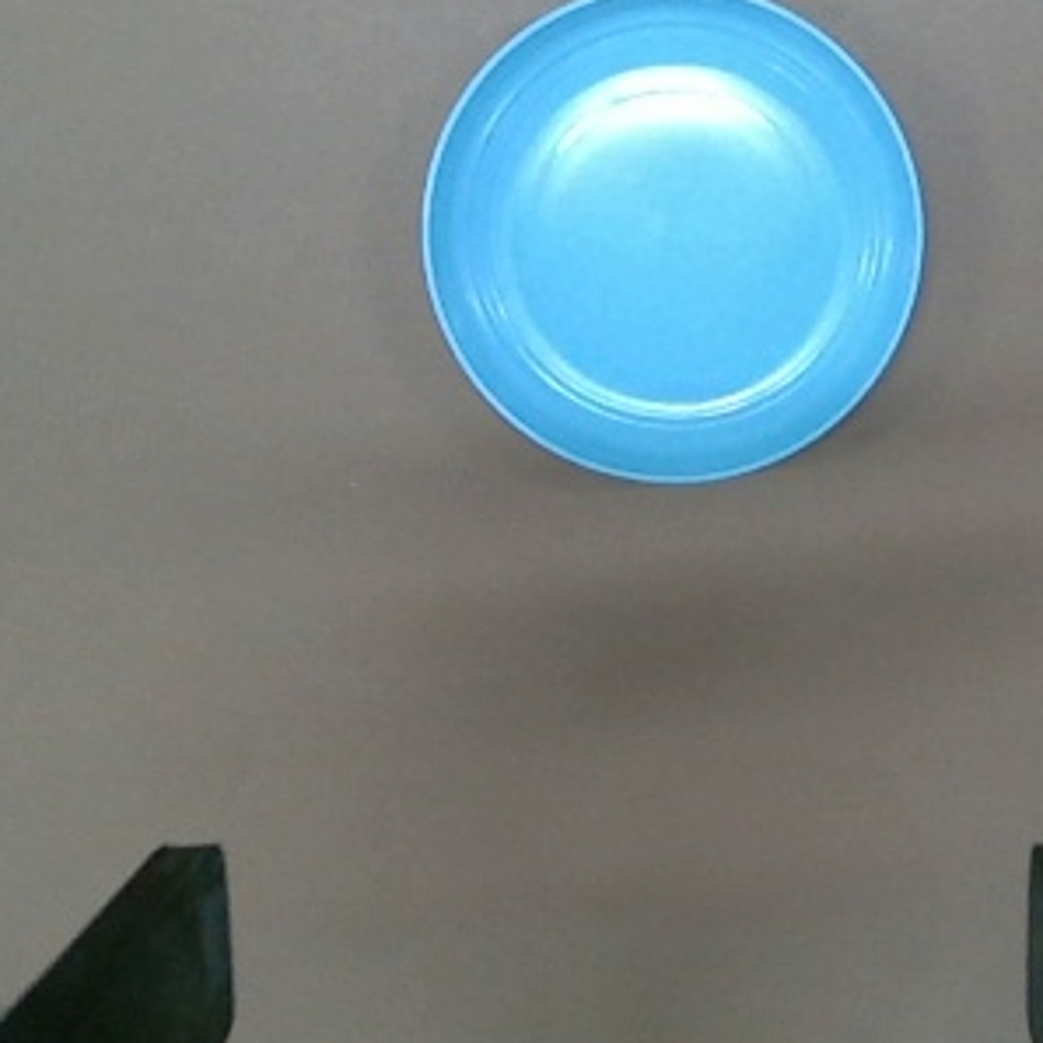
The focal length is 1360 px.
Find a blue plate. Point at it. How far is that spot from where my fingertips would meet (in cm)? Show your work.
Where the fingertips would meet: pixel (632, 874), depth ≈ 16.4 cm
Blue plate: pixel (673, 187), depth ≈ 55.3 cm
Ahead = object depth - fingertip depth = 55.3 - 16.4 = 38.9 cm
Right of the fingertips ≈ -0.8 cm
Down from the fingertips ≈ -13.3 cm
Straight-line distance = sqrt(ahead^2 + right^2 + down^2) = sqrt(38.9^2 + (-0.8)^2 + (-13.3)^2) = 41.1 cm
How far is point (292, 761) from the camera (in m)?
0.599
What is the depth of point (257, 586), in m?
0.586
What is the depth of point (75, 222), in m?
0.560
